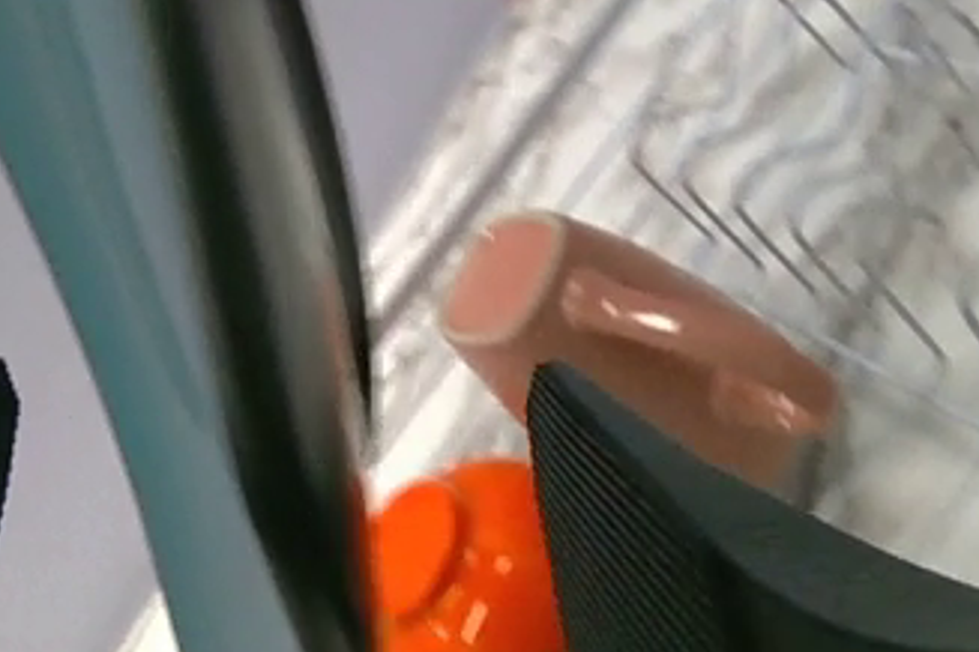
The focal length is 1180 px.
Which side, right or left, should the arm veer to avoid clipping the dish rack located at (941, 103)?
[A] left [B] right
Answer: [A]
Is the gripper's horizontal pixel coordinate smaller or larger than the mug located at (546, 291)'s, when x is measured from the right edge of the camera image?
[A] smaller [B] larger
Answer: [B]
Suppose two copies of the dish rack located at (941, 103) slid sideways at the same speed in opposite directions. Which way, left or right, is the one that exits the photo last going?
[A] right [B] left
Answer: [B]
